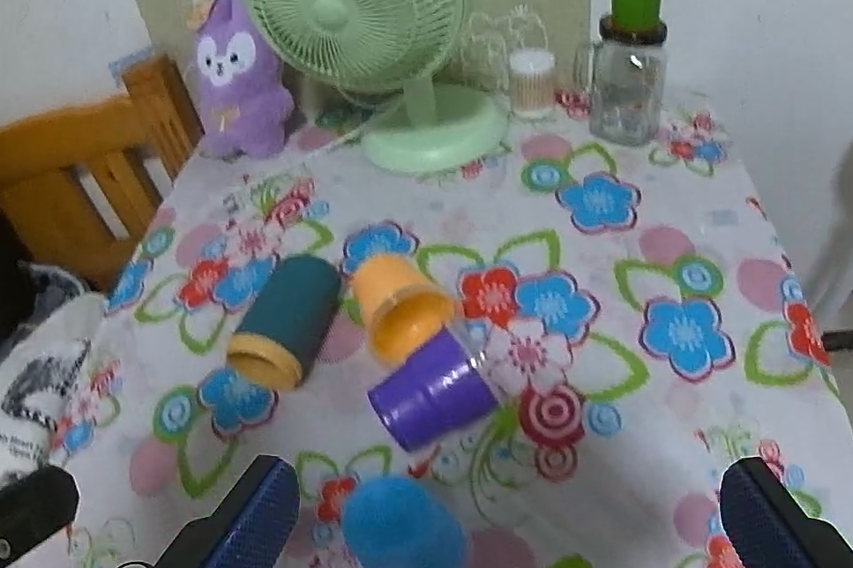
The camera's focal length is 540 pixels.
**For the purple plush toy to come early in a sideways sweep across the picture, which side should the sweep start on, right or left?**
left

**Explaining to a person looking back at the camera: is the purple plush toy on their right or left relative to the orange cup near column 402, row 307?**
right

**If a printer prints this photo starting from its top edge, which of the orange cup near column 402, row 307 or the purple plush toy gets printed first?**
the purple plush toy

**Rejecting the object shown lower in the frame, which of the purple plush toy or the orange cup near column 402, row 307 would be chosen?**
the purple plush toy

